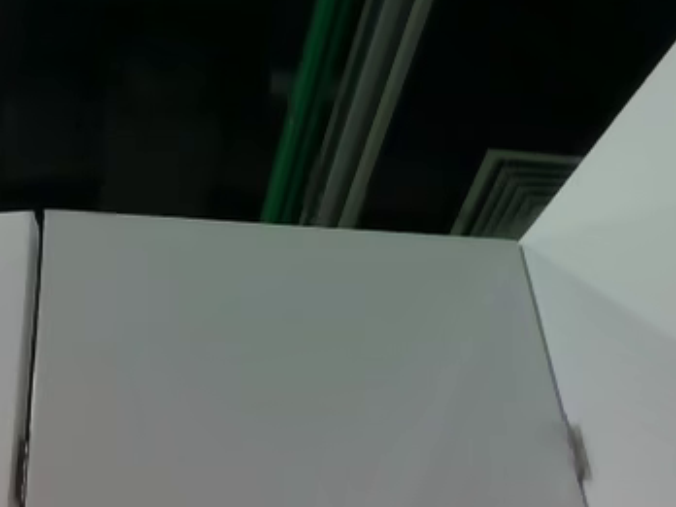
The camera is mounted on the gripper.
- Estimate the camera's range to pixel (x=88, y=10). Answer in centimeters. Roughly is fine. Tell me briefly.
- Maybe 283 centimeters.
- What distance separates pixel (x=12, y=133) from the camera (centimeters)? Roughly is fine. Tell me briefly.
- Close to 306 centimeters.
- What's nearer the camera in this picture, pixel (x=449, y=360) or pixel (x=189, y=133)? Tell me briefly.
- Pixel (x=449, y=360) is closest.
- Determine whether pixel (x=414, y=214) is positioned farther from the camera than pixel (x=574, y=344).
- yep
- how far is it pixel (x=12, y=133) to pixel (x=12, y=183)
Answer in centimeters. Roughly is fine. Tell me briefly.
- About 17 centimeters apart.
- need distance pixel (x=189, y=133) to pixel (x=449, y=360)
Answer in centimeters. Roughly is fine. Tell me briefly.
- Somewhere around 227 centimeters.
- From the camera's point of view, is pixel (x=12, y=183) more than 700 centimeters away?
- nope
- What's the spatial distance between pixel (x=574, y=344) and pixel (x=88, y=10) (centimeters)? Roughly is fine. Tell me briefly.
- It's about 216 centimeters.
